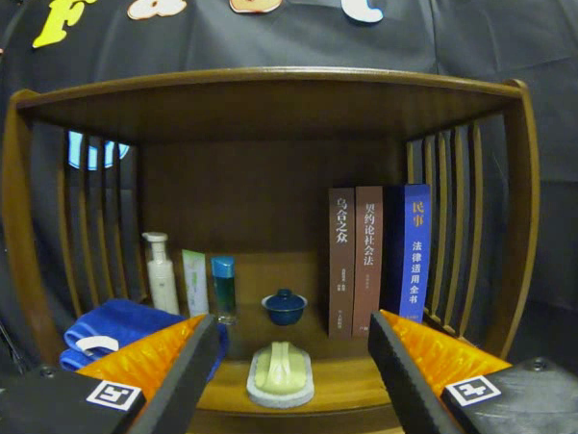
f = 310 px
quick q: the spot at (231, 63) farther from cam than the spot at (50, 320)? Return a boolean.
Answer: true
Calculate the distance from the spot at (50, 320) to the spot at (249, 159). Round it.
Answer: 45cm
30cm — is the spot at (332, 169) closer than that to the camera? Return a boolean.
Answer: false
From the camera, how far is the spot at (121, 162)? Round it.
Answer: 53cm
What is the depth value of the spot at (139, 253)? Round it.
Answer: 55cm
How far back from the lens is the spot at (249, 159)? Round it.
Answer: 57cm
